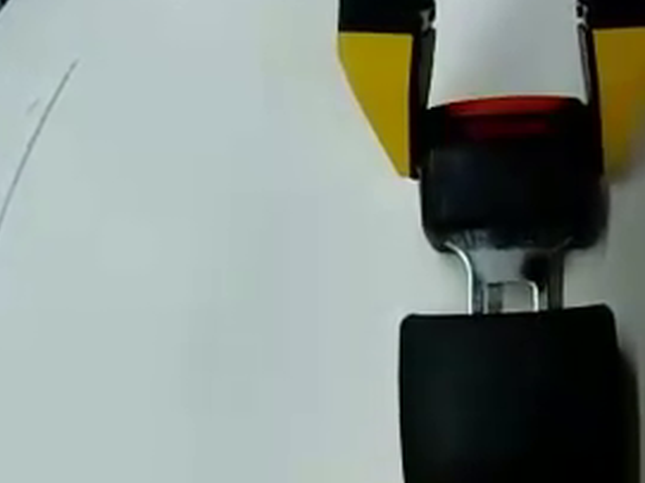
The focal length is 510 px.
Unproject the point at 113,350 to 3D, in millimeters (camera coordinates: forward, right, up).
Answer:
(198, -92, -41)

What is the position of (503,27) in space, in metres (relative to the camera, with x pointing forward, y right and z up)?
(0.184, 0.067, 0.089)

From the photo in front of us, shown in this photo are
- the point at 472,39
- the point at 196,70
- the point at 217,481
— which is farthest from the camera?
the point at 196,70

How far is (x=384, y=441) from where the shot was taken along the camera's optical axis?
5.32 inches

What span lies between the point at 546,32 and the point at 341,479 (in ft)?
0.58

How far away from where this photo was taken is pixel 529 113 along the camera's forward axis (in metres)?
0.13

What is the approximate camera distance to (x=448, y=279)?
0.482ft

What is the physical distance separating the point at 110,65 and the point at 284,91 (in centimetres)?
17.4

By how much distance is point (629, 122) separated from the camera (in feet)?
0.37

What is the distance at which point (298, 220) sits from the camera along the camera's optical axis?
180 millimetres

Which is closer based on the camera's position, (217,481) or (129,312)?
(217,481)

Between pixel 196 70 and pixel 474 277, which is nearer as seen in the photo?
pixel 474 277

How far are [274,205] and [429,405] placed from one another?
106 mm

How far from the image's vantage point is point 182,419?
0.17m

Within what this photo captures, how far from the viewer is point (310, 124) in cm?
19.9

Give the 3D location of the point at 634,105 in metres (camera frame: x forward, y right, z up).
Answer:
(0.109, 0.077, 0.038)

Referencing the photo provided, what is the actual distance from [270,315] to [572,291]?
3.84 inches

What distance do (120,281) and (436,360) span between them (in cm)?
15.7

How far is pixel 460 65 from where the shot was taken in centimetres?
18.2

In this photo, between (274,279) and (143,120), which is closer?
(274,279)

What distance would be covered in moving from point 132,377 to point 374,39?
150 millimetres

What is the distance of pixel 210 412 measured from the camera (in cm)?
16.5

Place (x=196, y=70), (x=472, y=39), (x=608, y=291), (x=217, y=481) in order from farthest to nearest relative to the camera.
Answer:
1. (x=196, y=70)
2. (x=472, y=39)
3. (x=217, y=481)
4. (x=608, y=291)
